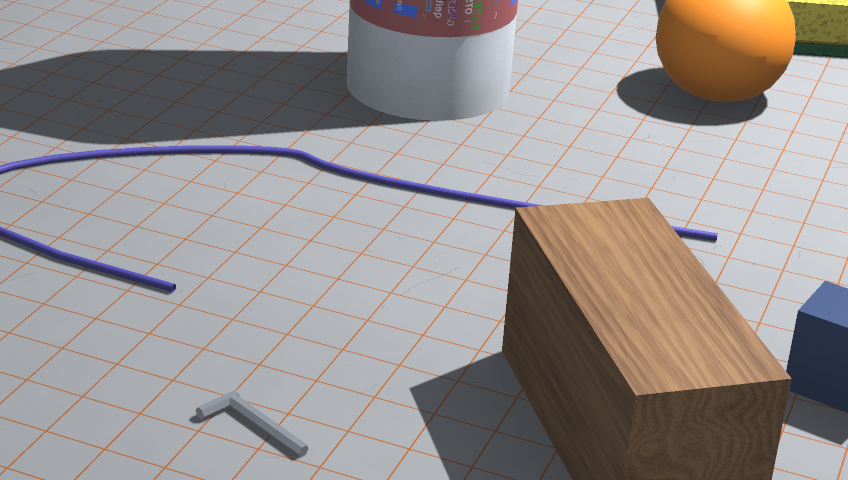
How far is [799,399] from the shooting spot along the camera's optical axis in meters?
0.57

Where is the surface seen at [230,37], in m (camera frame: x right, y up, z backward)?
(-0.094, 0.099, -0.818)

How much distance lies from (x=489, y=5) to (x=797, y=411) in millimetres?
249

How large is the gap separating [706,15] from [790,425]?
0.823ft

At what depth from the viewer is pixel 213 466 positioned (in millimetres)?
521

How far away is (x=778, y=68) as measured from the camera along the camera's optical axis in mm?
761

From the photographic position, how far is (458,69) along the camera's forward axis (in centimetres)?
73.9

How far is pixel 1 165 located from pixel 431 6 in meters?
0.19

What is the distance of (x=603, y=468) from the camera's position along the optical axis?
19.57 inches

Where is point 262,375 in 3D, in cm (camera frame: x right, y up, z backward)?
(-5.4, -4.6, -56.6)

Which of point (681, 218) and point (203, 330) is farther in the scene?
point (681, 218)

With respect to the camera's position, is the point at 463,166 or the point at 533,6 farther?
the point at 533,6

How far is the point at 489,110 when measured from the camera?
76.0 cm

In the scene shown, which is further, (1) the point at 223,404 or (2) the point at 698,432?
(1) the point at 223,404

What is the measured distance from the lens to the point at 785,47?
75.8cm

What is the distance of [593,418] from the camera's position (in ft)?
1.65

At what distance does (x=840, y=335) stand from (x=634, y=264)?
0.08 metres

